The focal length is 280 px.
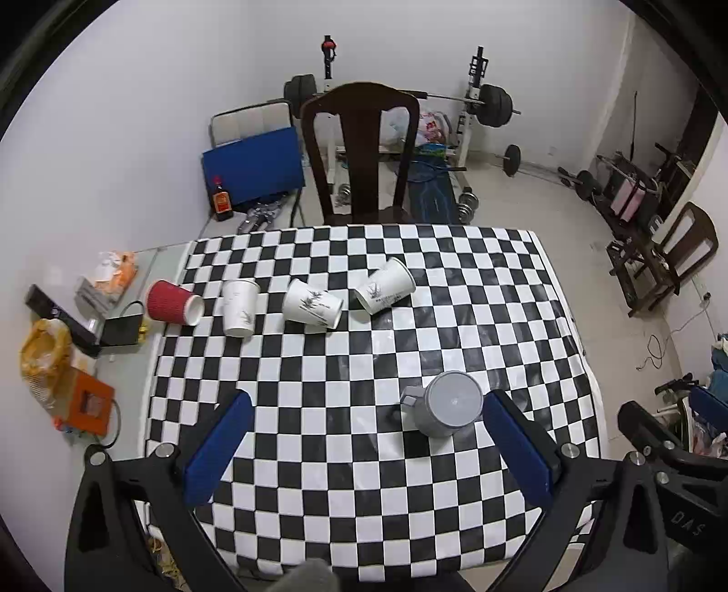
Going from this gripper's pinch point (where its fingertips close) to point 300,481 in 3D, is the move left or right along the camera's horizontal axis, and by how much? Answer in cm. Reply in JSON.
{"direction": "left", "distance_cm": 9.7}

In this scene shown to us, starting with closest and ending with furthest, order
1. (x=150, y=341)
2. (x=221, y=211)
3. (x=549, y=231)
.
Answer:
1. (x=150, y=341)
2. (x=221, y=211)
3. (x=549, y=231)

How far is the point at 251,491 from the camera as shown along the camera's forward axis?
1.080 feet

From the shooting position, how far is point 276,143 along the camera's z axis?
987mm

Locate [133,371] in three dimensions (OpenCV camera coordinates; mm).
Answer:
(-478, 130, 416)

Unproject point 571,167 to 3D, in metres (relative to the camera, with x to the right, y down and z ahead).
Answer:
(2.089, -1.442, 2.038)

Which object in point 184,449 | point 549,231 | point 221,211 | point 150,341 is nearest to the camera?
point 184,449

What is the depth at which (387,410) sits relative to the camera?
40.2cm

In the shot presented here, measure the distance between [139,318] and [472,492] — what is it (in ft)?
2.302

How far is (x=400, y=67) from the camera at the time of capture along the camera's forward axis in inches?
57.25

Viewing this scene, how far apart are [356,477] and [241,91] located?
1800 mm

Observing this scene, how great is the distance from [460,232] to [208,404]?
24.24 inches

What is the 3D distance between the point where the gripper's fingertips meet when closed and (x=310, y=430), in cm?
30.6

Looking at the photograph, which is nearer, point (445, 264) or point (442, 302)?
point (442, 302)

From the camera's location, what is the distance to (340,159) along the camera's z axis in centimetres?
205.3

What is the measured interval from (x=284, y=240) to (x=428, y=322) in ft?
1.147

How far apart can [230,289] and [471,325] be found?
424 millimetres

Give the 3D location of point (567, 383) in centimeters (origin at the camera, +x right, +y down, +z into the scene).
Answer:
(37.2, 13.9, 41.4)

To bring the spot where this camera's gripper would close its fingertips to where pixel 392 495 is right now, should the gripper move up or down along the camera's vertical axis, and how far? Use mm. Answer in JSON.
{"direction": "down", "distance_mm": 231}

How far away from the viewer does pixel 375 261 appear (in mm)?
550

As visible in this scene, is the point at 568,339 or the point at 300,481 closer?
the point at 300,481

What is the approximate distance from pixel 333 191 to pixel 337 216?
0.798 metres

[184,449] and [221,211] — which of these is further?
[221,211]

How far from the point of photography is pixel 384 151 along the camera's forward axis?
1.991 meters

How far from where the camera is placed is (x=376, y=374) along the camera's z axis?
43.2cm

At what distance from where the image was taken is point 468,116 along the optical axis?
5.130 ft

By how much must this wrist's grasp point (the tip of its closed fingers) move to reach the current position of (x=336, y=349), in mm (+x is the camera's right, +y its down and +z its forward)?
(-51, 31, 322)
